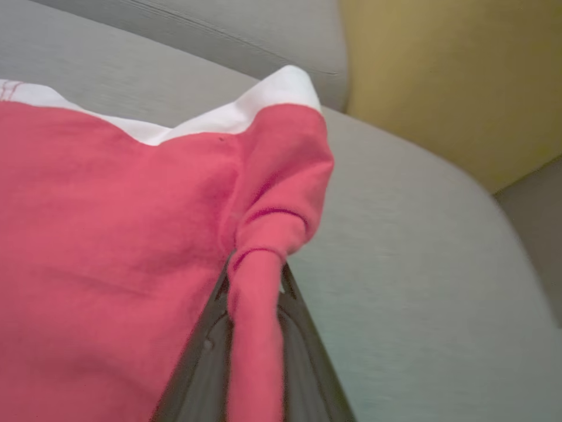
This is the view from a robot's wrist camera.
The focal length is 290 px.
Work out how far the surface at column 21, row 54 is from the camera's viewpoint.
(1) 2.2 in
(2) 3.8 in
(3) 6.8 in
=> (3) 6.8 in
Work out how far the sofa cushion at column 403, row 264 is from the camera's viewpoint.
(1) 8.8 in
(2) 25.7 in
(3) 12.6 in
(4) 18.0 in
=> (1) 8.8 in
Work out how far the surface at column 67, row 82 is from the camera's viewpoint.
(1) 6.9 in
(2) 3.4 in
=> (1) 6.9 in
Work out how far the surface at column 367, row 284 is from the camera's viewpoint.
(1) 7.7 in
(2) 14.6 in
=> (1) 7.7 in
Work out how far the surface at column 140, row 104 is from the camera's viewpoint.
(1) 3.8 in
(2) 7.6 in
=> (2) 7.6 in
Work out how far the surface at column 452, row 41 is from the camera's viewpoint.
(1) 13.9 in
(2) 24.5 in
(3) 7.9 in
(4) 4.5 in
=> (1) 13.9 in
